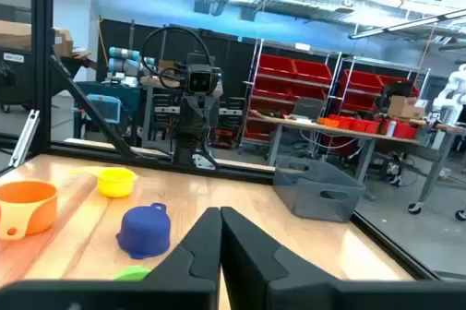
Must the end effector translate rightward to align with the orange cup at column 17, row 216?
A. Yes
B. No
B.
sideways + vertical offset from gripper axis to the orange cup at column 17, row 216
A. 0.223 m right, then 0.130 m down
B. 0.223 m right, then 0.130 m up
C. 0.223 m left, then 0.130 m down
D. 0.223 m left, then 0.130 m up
C.
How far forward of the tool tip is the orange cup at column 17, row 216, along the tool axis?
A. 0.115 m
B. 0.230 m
B.
